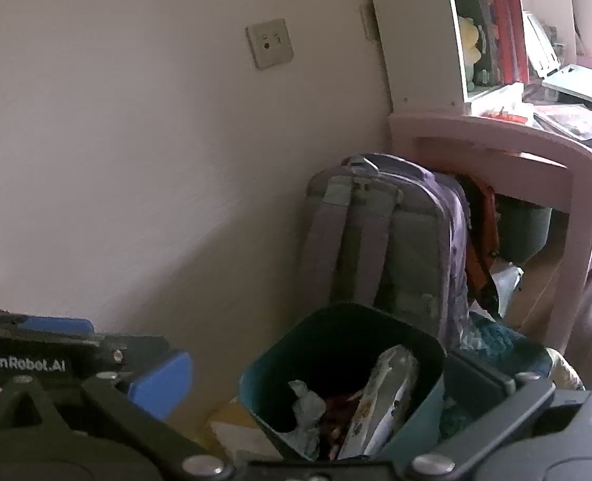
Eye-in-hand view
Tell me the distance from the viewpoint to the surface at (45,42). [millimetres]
Around 423 mm
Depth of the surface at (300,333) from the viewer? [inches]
Around 21.6 in
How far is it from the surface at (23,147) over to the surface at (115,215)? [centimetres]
Around 18.8 cm
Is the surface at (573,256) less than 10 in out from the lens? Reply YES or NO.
NO
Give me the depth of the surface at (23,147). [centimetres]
Around 45.0 cm
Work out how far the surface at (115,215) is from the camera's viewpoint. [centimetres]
Around 57.1 cm
